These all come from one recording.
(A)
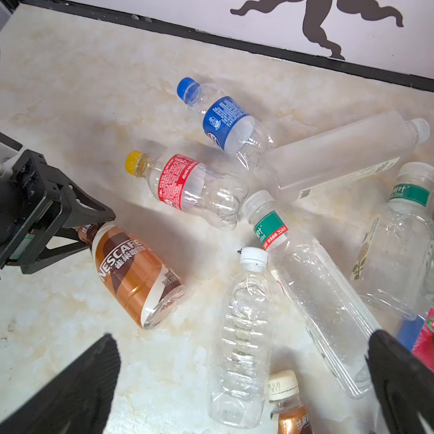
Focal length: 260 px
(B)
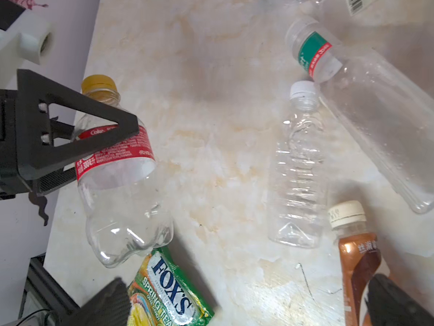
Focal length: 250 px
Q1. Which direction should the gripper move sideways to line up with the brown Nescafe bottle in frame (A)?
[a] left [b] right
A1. a

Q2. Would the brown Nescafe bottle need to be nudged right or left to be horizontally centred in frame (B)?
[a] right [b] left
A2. b

